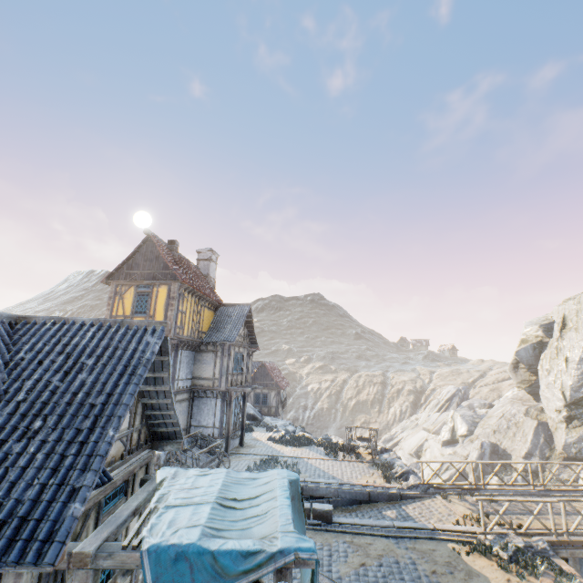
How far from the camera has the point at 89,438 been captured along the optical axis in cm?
434

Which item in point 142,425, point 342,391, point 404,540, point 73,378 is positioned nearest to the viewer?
point 73,378

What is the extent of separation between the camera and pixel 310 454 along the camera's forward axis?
1934cm

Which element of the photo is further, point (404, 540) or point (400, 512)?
point (400, 512)

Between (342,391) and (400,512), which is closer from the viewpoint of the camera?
(400,512)

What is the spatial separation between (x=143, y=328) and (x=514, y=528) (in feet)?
44.5

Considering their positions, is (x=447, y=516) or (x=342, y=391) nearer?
(x=447, y=516)

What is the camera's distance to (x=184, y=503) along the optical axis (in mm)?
5289

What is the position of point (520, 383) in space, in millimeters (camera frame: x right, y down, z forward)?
(28122, 11238, 35781)

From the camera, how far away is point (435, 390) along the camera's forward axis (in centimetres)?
6009

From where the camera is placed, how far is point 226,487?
6.13 metres

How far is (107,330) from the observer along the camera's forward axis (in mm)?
6043

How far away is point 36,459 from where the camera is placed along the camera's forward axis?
405 centimetres

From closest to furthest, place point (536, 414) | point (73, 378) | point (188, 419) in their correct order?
point (73, 378)
point (188, 419)
point (536, 414)

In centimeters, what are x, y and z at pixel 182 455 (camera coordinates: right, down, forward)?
(-589, 885, 1578)

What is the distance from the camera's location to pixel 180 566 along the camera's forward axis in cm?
404

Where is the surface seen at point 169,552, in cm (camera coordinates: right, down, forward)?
(-170, 365, 407)

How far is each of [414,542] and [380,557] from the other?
166 centimetres

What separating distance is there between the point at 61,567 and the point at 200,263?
21.3m

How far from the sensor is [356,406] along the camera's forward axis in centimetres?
5984

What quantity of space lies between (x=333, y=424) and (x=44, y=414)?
57499 millimetres

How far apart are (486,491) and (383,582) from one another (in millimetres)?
9068

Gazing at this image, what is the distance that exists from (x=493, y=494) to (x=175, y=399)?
16.8m
